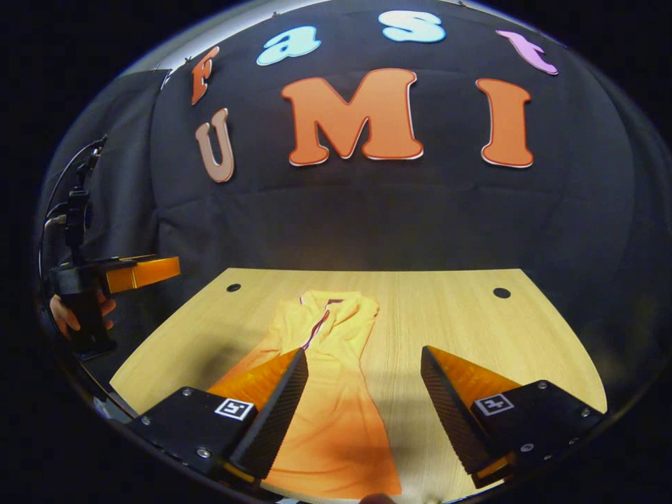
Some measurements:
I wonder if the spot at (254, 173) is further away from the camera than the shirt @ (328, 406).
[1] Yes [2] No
1
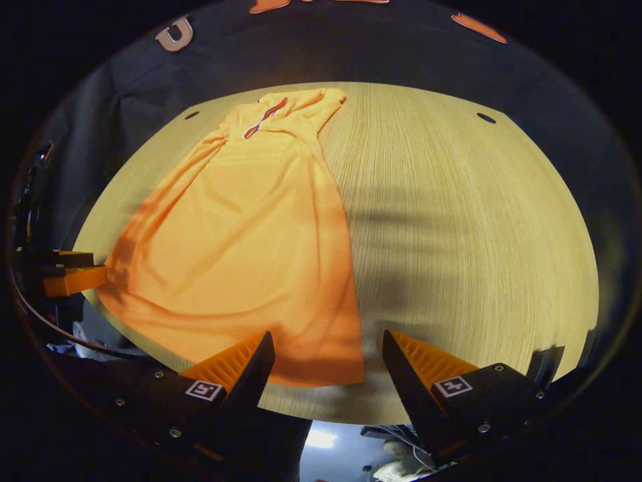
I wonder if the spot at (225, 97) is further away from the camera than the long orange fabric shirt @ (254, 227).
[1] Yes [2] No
1
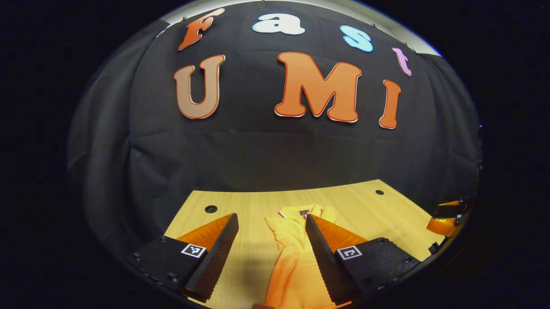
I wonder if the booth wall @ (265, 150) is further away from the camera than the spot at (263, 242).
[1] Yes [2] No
1
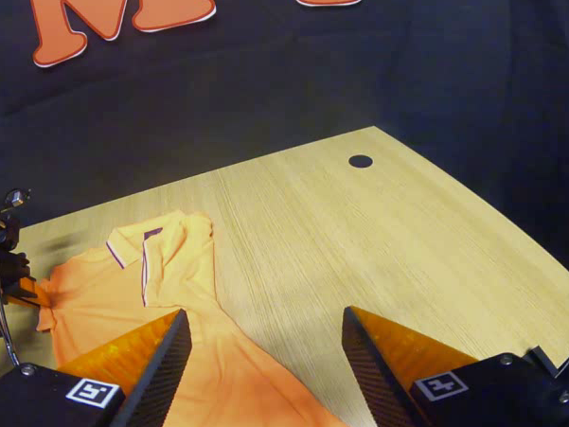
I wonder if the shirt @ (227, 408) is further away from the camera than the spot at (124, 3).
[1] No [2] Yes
1
